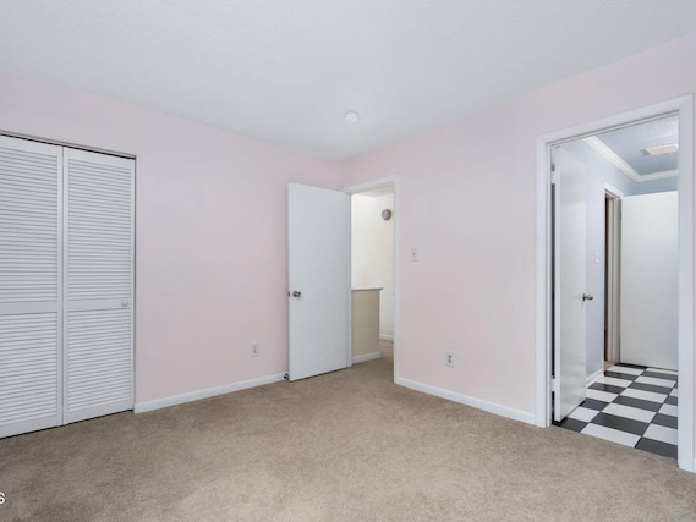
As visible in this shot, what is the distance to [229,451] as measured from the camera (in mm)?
2267

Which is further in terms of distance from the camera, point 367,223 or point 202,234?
point 367,223

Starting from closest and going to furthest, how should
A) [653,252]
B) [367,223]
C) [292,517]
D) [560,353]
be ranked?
[292,517] < [560,353] < [653,252] < [367,223]

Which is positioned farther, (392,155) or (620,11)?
(392,155)

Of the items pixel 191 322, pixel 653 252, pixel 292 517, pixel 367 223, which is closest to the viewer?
pixel 292 517

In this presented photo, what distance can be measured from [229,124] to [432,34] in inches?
78.0

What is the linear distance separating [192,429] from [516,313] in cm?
248

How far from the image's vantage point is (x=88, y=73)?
8.00 feet

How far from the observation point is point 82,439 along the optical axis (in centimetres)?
244

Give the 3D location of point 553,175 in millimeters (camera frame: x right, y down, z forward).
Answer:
(1508, -628, 2652)

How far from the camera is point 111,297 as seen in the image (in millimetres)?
2866

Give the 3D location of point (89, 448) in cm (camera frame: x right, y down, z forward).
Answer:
(-160, 117, 232)

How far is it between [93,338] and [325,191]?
2.49m

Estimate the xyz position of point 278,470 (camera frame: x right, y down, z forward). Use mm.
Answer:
(-386, 1164, 2050)

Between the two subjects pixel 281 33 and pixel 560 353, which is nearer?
pixel 281 33

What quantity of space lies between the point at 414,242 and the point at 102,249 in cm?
258

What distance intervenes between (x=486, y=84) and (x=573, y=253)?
4.99 ft

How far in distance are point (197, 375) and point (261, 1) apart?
9.26 ft

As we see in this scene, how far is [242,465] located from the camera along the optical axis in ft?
6.92

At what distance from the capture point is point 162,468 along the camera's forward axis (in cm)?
207

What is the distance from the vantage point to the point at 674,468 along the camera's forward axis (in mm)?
1970

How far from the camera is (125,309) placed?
2.93m

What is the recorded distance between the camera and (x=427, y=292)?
3344 millimetres
